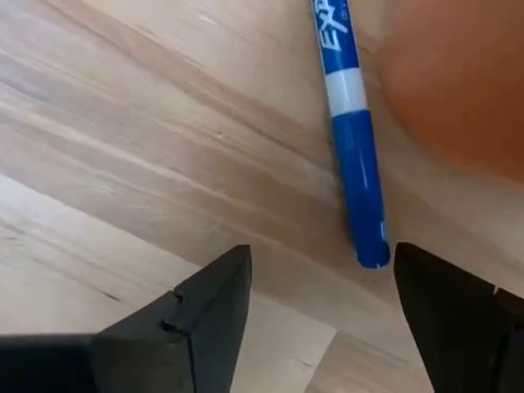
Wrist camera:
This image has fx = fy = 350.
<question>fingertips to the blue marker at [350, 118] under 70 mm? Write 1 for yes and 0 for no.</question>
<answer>1</answer>
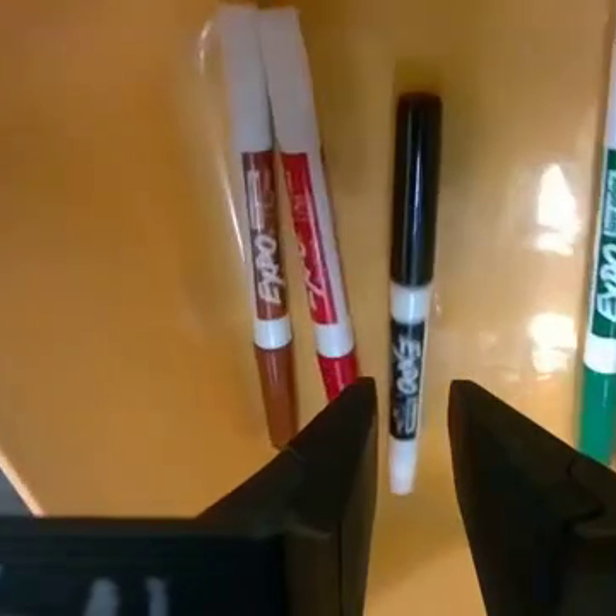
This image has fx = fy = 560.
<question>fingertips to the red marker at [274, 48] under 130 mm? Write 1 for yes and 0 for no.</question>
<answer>1</answer>
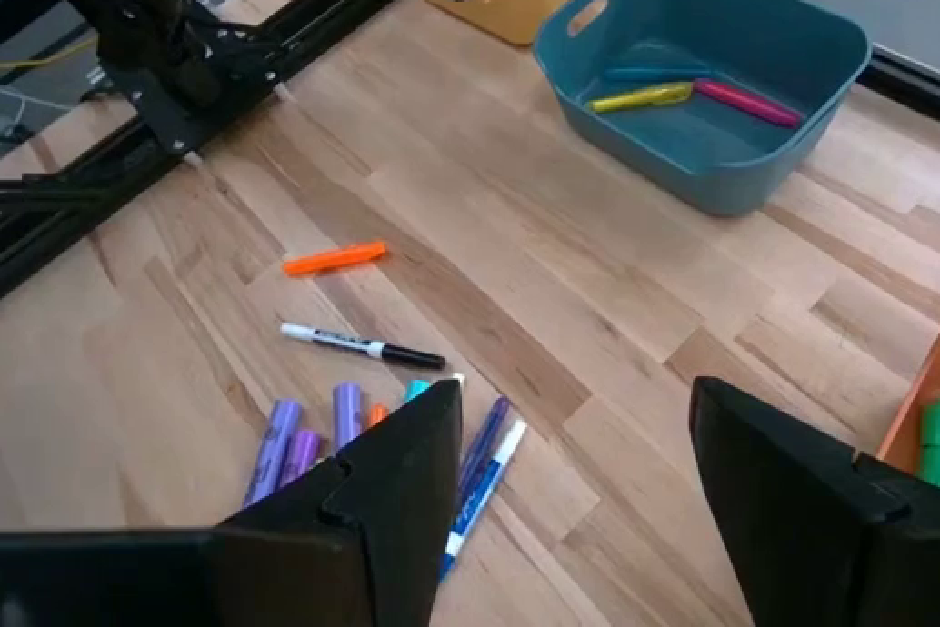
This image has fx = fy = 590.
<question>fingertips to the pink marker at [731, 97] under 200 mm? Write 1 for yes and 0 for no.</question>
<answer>0</answer>
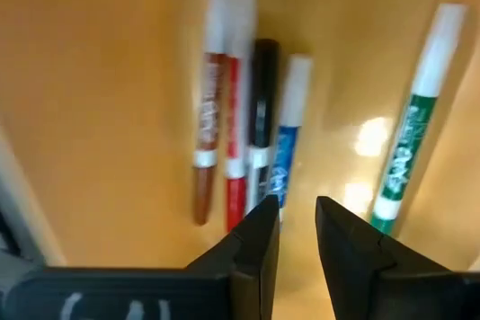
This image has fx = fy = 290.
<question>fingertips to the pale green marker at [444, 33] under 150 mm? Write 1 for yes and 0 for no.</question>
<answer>1</answer>
